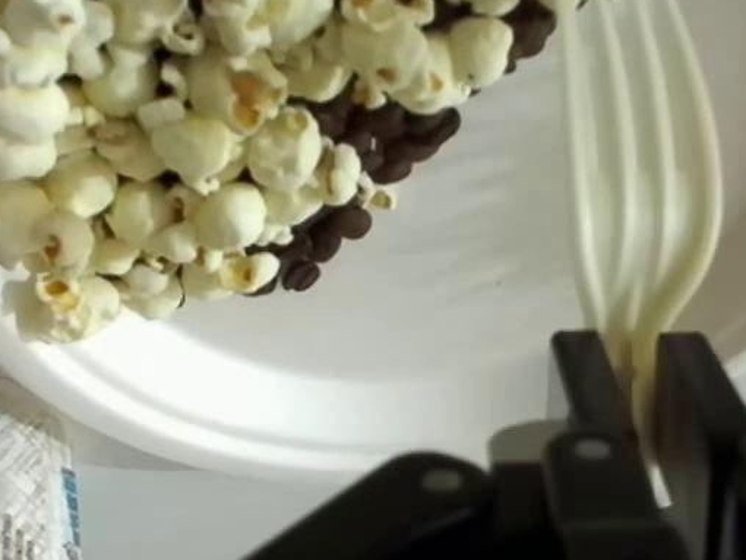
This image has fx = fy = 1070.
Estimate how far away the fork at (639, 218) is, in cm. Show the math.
Physical size ≈ 2.4 cm
Endpoints: (573, 223), (719, 214)
Apparent size = √((719 - 573)² + (223 - 214)²) = 146 px
Depth = focal length × physical size / apparent size = 1070 × 2.4 / 146 = 17.6 cm
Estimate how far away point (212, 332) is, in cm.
26.9
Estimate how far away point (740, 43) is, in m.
0.227
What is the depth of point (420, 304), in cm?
27.9
